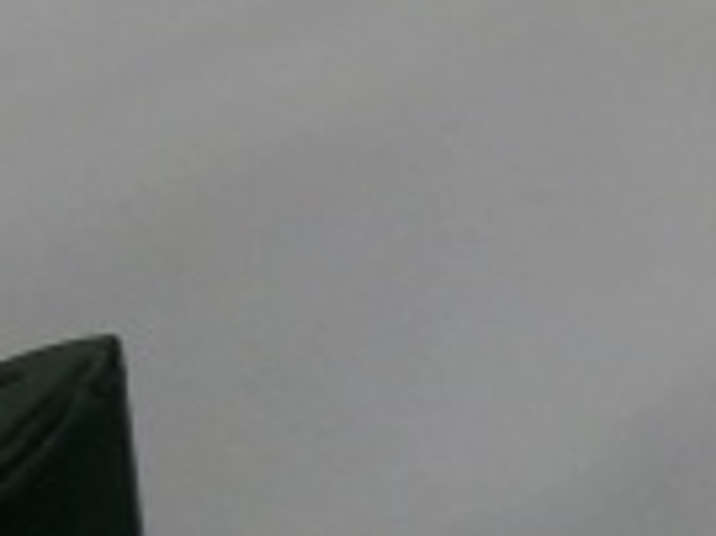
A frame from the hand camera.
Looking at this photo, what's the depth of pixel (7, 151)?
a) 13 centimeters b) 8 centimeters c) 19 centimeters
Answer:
c) 19 centimeters
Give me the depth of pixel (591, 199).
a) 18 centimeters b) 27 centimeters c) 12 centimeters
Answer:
a) 18 centimeters
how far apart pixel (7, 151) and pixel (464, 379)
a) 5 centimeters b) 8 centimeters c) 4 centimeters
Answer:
b) 8 centimeters
